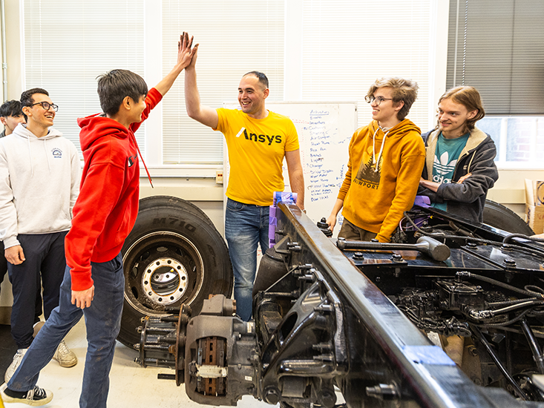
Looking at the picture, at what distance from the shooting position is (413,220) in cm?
196

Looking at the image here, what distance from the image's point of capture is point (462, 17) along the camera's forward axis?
11.5 ft

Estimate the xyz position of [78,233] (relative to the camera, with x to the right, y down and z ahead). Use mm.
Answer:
(-716, 108, 1376)

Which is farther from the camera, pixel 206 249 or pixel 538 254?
pixel 206 249

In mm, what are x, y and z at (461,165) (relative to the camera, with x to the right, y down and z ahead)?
(1033, -213, 2126)

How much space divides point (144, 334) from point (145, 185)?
96.1 inches

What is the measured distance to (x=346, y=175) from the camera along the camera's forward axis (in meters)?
2.42

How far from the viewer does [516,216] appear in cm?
322

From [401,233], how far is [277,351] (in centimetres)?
106

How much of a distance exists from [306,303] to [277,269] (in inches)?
27.1

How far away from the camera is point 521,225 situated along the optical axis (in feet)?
10.4

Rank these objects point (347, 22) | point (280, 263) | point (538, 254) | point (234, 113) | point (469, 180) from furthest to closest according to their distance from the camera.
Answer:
point (347, 22), point (234, 113), point (469, 180), point (280, 263), point (538, 254)

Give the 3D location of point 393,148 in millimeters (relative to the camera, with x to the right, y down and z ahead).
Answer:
(625, -285, 1987)

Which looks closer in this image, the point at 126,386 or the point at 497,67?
the point at 126,386

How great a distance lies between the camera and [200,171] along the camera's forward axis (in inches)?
132

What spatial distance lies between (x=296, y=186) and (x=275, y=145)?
33 cm

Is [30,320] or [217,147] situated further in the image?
[217,147]

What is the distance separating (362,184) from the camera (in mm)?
2124

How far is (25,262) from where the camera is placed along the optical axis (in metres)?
2.21

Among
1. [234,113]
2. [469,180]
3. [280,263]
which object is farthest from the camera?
[234,113]

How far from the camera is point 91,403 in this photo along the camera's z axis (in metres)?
1.56

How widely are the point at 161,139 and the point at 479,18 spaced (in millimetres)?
3082

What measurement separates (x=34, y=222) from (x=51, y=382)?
96 centimetres
